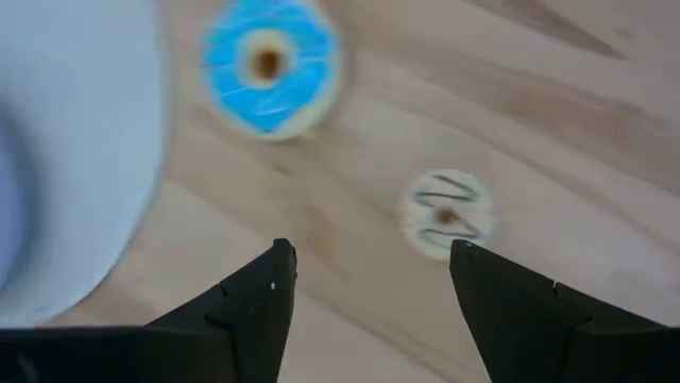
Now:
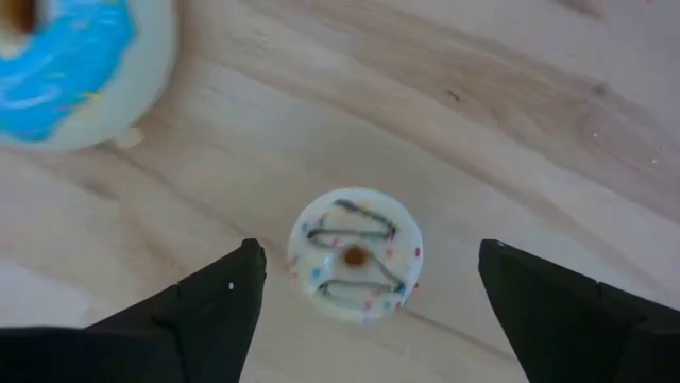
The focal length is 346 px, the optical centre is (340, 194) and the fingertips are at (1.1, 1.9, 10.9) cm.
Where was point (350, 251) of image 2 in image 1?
[441, 212]
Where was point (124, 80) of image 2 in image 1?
[316, 100]
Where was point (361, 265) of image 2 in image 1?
[448, 220]
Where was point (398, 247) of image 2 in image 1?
[477, 207]
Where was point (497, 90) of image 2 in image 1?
[549, 110]
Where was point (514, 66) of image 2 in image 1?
[562, 94]
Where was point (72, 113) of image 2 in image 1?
[289, 118]
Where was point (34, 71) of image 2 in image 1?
[276, 96]
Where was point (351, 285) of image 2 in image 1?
[440, 233]
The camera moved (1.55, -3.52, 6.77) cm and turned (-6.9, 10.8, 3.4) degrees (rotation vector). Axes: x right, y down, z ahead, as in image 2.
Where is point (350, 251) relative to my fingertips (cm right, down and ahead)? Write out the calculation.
Same point in image 1: (441, 212)
Lens distortion: small
Without the rotation = (441, 212) rotated by (6.9, -10.8, -3.4) degrees = (373, 166)
Shift in y = 166 − 251 = -85 px
Pixels from centre = 166 − 194 = -28 px
Depth = (focal length × move down − pixels from centre × move ahead) ÷ shift = (346 × (-3.52) − (-28) × 6.77) ÷ (-85) = (-1217.92 − (-189.56)) ÷ (-85) = -1028.36 ÷ (-85) = 12.1 cm
Right of the camera = (x − centre x) × depth ÷ focal length = (350 − 340) × 12.1 ÷ 346 = 0.3 cm
Down from the camera = (y − centre y) × depth ÷ focal length = (251 − 194) × 12.1 ÷ 346 = 2.0 cm
Offset = (right, down, depth) − fingertips = (0.3, 2.0, 12.1) − (1.1, 1.9, 10.9) = (-0.8, 0.1, 1.2) cm
Between the fingers? maybe
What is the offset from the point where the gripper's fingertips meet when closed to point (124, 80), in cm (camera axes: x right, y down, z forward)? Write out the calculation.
Same point in image 1: (316, 100)
Lens distortion: small
Without the rotation = (316, 100) rotated by (6.9, -10.8, -3.4) degrees = (239, 53)
Shift in x = 239 − 124 = 115 px
Pixels from centre = 239 − 340 = -101 px
Depth = (focal length × move right − pixels from centre × move ahead) ÷ shift = (346 × 1.55 − (-101) × 6.77) ÷ 115 = (536.3 − (-683.77)) ÷ 115 = 1220.07 ÷ 115 = 10.6 cm
Right of the camera = (x − centre x) × depth ÷ focal length = (124 − 340) × 10.6 ÷ 346 = -6.6 cm
Down from the camera = (y − centre y) × depth ÷ focal length = (80 − 194) × 10.6 ÷ 346 = -3.5 cm
Offset = (right, down, depth) − fingertips = (-6.6, -3.5, 10.6) − (1.1, 1.9, 10.9) = (-7.7, -5.4, -0.3) cm
Between the fingers? no
